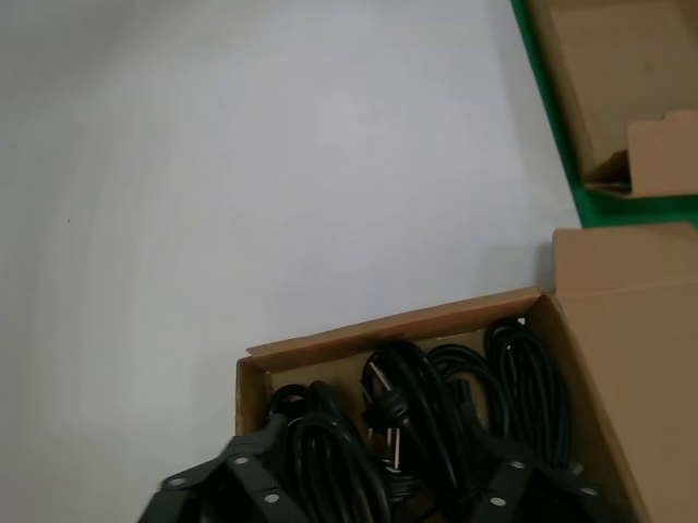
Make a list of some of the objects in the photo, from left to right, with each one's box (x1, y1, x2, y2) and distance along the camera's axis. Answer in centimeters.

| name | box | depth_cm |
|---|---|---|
| brown cardboard box | [237, 224, 698, 523] | 26.0 |
| green mat | [512, 0, 698, 227] | 33.2 |
| brown cardboard box | [527, 0, 698, 197] | 38.2 |

